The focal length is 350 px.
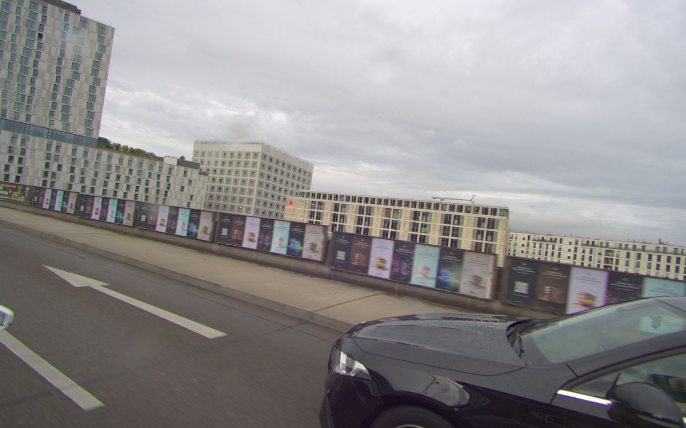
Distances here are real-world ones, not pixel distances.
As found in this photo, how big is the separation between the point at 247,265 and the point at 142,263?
2.39 meters

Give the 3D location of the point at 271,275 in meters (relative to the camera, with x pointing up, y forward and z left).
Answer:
(-1.16, 8.14, 1.68)

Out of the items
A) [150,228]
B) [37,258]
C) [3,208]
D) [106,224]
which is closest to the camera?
[37,258]

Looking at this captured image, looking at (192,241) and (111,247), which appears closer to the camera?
(111,247)

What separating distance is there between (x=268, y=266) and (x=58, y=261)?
4445mm

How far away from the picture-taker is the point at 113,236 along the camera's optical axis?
11658mm

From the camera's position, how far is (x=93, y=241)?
975 centimetres

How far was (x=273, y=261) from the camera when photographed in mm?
9577

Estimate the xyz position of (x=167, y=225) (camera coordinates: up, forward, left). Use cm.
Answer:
(-5, 1163, 583)

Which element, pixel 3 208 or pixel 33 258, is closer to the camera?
pixel 33 258

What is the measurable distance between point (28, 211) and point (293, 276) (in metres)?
15.6

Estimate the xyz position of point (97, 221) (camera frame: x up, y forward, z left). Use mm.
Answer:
(91, 13663, 9592)

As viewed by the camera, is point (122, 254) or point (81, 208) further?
point (81, 208)

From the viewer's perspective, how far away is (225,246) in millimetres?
10430

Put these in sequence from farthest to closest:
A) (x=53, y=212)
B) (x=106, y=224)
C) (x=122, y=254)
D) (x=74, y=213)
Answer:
(x=53, y=212)
(x=74, y=213)
(x=106, y=224)
(x=122, y=254)

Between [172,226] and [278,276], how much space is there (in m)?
5.36

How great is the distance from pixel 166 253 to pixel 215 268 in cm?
222

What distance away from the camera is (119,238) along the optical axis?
11.4 meters

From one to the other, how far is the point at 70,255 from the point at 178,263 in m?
2.42

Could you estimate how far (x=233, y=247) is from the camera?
10318 millimetres

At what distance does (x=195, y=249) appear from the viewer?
10952 mm

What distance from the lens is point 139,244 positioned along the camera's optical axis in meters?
10.4

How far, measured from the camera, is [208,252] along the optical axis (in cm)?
1072
